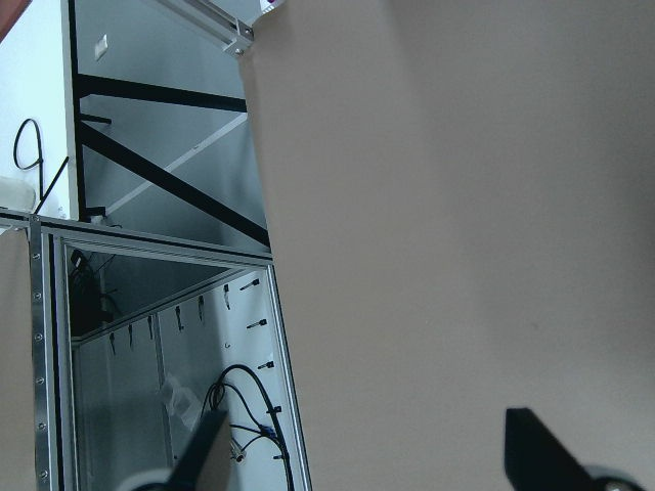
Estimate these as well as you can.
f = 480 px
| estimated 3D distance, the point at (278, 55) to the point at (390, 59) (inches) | 7 |
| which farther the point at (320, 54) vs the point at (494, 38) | point at (320, 54) |
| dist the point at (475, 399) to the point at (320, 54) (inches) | 17 |
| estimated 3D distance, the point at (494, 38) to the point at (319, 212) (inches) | 10 |
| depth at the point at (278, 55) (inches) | 24 |
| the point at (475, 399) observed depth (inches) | 16 |
